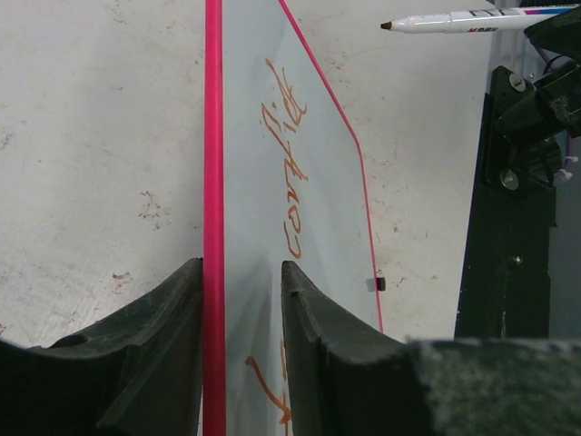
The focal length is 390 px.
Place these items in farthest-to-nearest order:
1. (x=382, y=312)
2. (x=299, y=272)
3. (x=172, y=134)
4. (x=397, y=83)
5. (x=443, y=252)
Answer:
(x=397, y=83), (x=443, y=252), (x=382, y=312), (x=172, y=134), (x=299, y=272)

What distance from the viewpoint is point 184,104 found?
1.289 feet

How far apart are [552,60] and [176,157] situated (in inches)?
23.72

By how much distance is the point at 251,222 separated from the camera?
15.2 cm

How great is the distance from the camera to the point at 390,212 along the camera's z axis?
1.498ft

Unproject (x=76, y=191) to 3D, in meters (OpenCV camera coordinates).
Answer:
(-0.189, -0.024, 0.331)

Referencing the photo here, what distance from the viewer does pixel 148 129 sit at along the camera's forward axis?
37.1cm

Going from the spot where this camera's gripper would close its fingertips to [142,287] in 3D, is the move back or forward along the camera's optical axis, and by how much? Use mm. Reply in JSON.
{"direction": "forward", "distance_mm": 183}

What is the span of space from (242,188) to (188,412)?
0.080 m

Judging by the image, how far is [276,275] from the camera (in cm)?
16.6

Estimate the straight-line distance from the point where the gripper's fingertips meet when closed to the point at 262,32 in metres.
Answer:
0.127

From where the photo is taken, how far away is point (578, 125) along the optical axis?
1.517 ft

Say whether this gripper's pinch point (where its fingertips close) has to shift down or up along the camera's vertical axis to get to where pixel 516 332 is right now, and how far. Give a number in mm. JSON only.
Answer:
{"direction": "down", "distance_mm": 115}

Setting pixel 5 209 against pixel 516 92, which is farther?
pixel 516 92

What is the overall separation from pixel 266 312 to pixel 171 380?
67 millimetres

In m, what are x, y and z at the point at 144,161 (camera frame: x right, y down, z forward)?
(-0.138, -0.054, 0.362)

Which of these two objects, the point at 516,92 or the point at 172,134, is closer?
the point at 172,134

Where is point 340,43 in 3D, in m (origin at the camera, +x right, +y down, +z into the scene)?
(0.062, -0.217, 0.496)

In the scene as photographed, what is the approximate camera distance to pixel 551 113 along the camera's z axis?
1.660 feet

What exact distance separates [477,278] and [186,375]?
44.9 cm

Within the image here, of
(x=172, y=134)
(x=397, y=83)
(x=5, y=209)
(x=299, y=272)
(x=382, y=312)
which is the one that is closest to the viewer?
(x=299, y=272)

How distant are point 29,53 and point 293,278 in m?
0.374

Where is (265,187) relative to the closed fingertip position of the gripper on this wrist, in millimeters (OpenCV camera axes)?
(7, -32, 22)

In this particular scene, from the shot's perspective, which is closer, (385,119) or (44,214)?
(44,214)

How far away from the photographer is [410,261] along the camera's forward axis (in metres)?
0.449

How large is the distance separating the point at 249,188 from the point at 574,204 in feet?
1.942

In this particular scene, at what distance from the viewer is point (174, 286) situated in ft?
0.355
